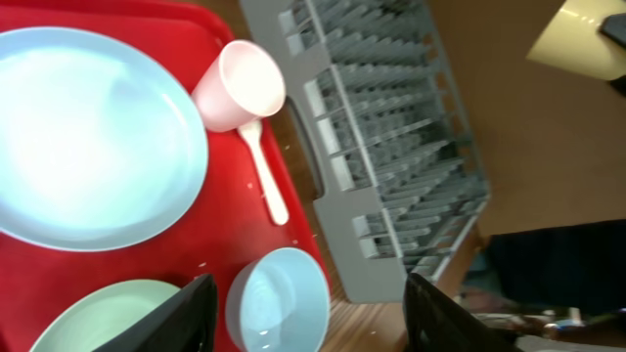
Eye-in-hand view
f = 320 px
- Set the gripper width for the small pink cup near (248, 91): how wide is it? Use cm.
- 9.3 centimeters
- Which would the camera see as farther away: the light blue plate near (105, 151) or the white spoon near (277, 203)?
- the white spoon
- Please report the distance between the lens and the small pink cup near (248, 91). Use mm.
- 328 millimeters
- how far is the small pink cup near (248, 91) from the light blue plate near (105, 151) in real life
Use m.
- 0.143 meters
